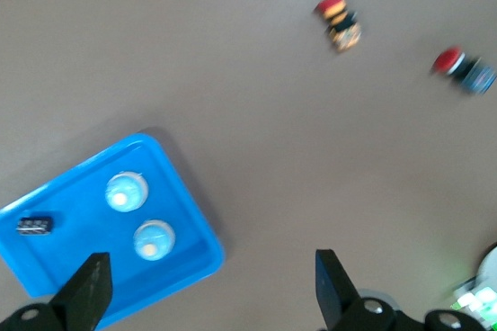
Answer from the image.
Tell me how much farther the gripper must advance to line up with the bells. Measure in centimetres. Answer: approx. 37 centimetres
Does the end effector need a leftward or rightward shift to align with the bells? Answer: left
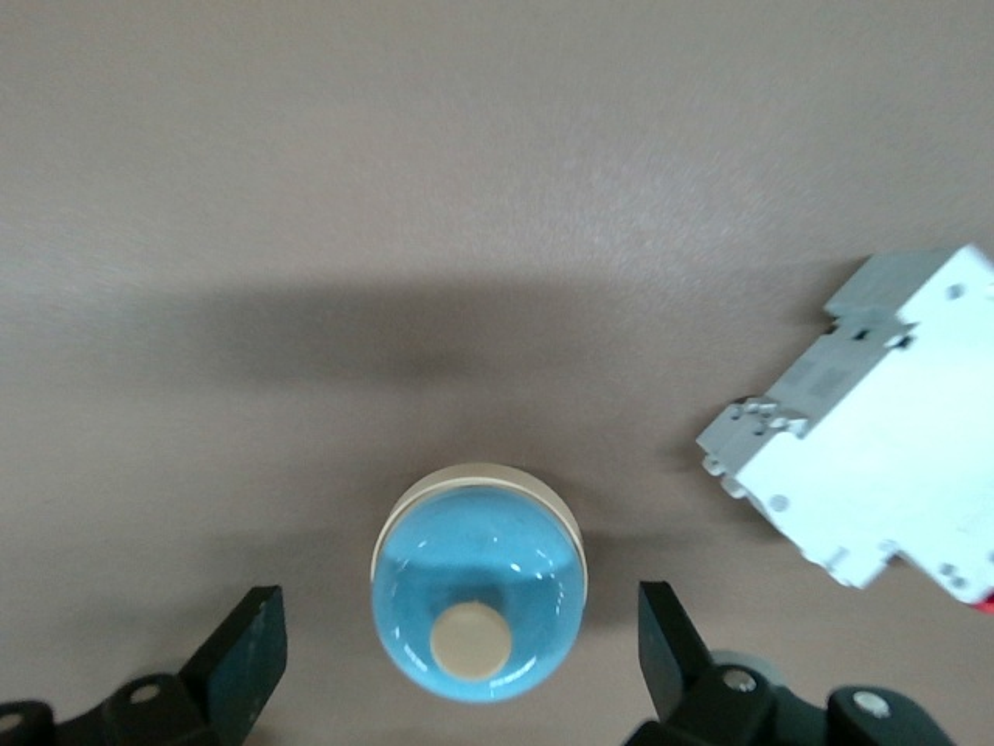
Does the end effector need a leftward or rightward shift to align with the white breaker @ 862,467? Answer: right
